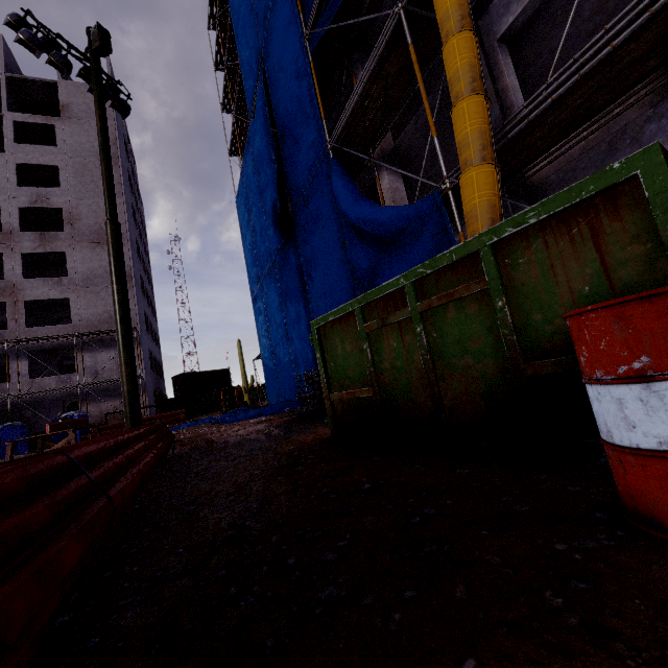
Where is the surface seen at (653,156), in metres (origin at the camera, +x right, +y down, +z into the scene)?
(1.65, -0.92, 1.73)

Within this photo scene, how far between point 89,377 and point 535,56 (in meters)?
32.3

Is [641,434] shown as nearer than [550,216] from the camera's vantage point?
Yes

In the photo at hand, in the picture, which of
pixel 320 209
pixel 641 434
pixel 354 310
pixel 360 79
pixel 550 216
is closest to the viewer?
pixel 641 434

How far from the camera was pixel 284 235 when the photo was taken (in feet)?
48.1

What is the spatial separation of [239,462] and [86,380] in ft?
93.4

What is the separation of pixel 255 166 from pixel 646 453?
19.8 meters

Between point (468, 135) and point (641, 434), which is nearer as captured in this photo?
point (641, 434)

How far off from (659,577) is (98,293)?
113 feet

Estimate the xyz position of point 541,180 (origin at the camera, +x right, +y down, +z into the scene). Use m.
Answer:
(3.99, -2.97, 6.44)

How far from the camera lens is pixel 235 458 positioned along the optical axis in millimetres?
5160

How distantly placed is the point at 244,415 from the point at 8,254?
26.6 meters

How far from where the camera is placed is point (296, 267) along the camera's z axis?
14430 millimetres

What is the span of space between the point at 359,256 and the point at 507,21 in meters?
5.55

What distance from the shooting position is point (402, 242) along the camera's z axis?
7.30 m

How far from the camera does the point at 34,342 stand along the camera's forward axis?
84.6ft

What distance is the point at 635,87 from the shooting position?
4.77m

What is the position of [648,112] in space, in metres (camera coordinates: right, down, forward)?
(4.63, -3.26, 4.91)

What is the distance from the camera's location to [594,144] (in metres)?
5.57

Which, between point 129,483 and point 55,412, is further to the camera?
point 55,412

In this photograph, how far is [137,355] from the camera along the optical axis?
26.6 meters

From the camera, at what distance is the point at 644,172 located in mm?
1762

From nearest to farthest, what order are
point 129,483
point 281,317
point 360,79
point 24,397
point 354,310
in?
point 129,483 < point 354,310 < point 360,79 < point 281,317 < point 24,397
